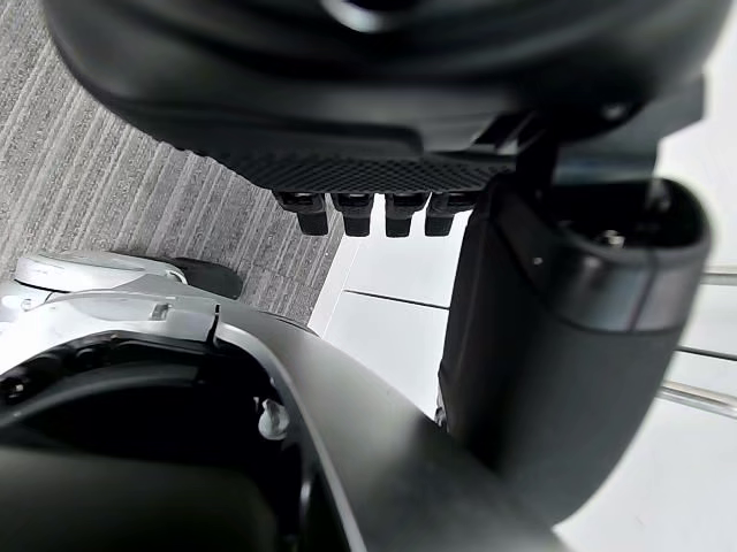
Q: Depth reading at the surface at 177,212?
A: It's roughly 22 inches from the lens.
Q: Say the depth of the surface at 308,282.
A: Close to 26 inches.
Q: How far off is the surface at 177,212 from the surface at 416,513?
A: Roughly 25 inches.
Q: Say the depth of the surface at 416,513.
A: Depth: 2 inches.
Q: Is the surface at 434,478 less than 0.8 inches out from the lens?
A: No
